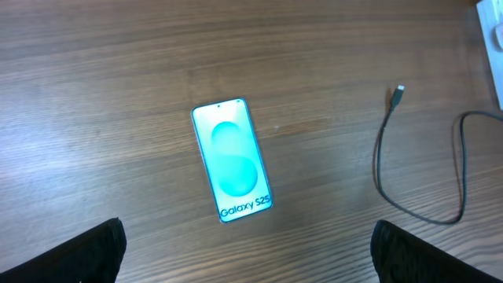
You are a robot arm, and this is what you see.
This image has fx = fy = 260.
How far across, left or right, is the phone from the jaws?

Left 2 centimetres

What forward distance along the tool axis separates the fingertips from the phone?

20 centimetres

